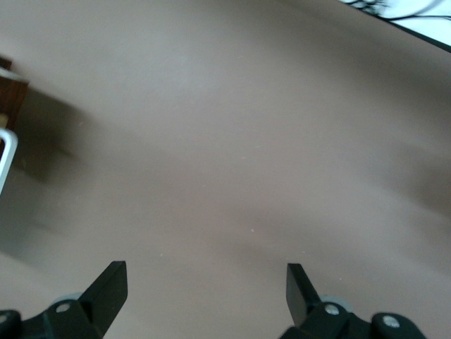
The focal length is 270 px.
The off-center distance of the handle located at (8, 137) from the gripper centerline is 322 mm left.
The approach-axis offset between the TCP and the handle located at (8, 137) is 265 mm.
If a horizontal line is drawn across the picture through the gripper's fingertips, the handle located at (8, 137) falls above it.
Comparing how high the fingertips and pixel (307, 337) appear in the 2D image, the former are higher.
